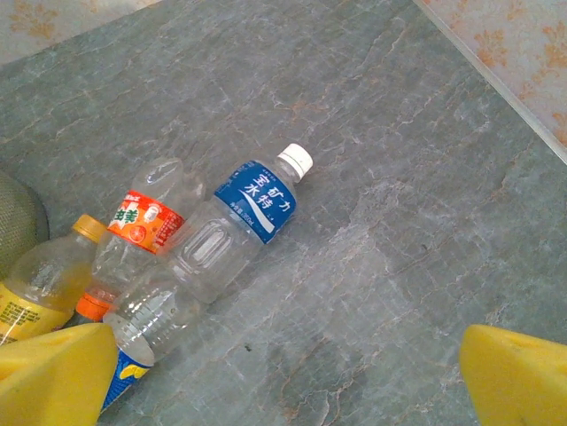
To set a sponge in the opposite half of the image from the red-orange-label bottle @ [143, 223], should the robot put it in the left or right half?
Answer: Right.
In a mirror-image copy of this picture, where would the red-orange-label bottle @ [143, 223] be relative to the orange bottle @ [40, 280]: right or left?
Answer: Left.
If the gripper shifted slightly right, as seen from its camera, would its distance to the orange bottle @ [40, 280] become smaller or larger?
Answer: Larger.
